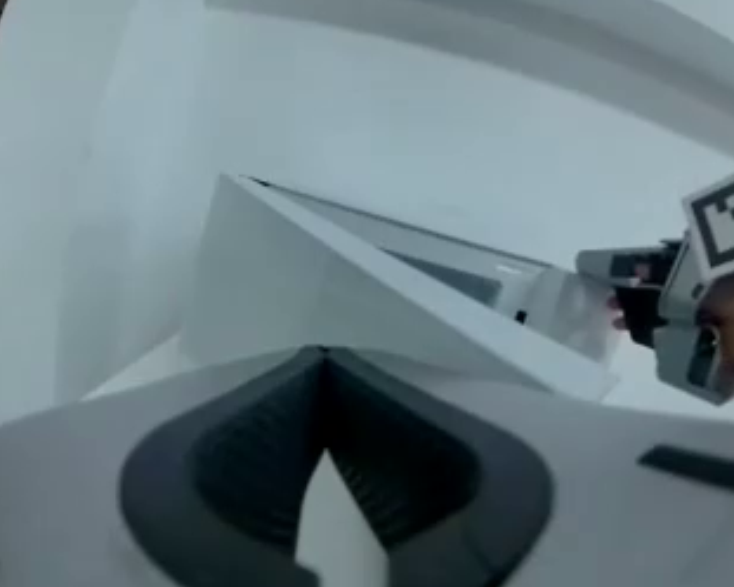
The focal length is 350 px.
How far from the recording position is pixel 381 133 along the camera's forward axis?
0.599 meters

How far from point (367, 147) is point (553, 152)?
0.360 m

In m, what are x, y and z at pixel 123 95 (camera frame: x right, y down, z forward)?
(-0.409, -0.305, 0.446)

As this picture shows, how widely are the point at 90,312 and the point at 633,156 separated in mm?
1111

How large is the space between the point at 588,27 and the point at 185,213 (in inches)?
36.17

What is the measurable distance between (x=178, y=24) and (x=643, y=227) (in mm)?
1018

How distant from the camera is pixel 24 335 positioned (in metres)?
0.527

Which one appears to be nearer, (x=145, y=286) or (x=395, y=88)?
(x=395, y=88)

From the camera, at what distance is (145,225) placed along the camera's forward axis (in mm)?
652

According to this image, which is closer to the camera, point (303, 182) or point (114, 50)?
point (114, 50)

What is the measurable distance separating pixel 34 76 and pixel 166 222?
38.8cm

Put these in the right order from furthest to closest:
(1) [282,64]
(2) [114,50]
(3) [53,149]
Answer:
(1) [282,64], (3) [53,149], (2) [114,50]

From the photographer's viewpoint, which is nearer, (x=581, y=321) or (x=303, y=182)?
(x=581, y=321)

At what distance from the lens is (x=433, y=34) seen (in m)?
0.543

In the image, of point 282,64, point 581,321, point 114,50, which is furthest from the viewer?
point 282,64

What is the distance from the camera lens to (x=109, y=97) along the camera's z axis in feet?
1.383

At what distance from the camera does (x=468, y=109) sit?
1.920ft

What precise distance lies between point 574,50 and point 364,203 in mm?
529

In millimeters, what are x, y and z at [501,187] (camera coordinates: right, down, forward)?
(254, -185, 625)

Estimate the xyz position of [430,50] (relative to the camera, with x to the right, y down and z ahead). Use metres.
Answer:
(0.131, -0.441, 0.553)

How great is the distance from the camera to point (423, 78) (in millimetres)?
569

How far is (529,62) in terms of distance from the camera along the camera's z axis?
1.826 ft

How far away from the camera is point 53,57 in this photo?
387mm
